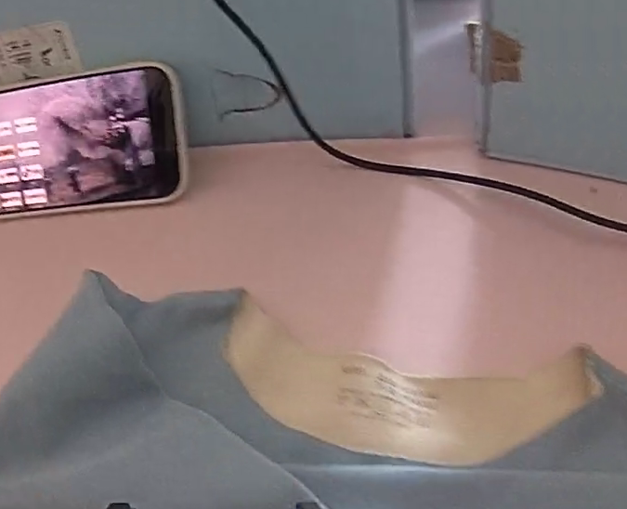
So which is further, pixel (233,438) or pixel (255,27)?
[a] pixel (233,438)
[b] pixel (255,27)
b
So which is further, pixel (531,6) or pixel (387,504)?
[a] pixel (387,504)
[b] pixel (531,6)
b
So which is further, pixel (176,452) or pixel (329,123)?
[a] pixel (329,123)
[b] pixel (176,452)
a
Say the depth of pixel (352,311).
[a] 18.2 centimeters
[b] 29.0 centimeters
b
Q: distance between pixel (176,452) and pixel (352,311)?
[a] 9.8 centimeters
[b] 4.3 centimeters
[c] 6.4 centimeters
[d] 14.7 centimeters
a
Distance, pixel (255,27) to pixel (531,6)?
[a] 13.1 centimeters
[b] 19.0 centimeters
a
